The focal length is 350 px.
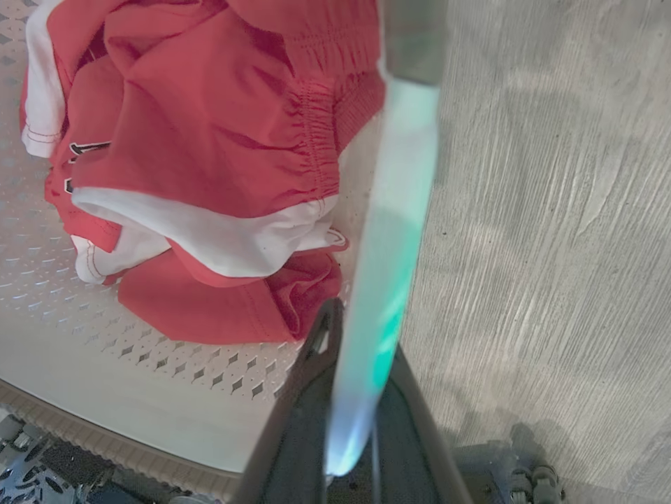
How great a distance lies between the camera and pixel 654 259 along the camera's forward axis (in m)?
0.23

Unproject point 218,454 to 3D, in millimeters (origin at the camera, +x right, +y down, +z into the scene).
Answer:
(-49, 85, 145)

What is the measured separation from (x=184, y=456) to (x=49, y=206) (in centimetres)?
18.1

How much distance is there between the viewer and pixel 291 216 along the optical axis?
0.17 metres

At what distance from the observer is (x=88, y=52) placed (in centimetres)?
18.8

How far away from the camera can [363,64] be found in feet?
0.49

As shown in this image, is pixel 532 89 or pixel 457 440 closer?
pixel 532 89

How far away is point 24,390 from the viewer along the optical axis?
163 mm

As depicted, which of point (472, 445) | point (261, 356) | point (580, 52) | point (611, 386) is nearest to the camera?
point (261, 356)

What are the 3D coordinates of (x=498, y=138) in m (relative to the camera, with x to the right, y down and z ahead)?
(0.116, -0.081, 0.240)

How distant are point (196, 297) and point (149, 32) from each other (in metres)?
0.13

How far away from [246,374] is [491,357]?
0.744 feet

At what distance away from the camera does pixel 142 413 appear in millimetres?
159

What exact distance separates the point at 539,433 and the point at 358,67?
355mm

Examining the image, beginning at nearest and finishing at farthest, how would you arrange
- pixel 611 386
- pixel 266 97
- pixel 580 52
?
pixel 266 97 < pixel 580 52 < pixel 611 386

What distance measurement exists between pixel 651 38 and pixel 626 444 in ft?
1.09

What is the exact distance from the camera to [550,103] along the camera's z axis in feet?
0.73

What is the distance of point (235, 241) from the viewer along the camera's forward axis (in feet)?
0.55

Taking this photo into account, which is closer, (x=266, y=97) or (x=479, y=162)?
(x=266, y=97)

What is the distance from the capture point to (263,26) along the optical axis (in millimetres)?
147

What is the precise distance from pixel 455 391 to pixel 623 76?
0.28 m

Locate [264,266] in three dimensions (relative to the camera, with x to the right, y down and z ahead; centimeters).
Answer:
(-3.5, 0.7, 17.1)

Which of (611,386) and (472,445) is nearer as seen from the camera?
(611,386)
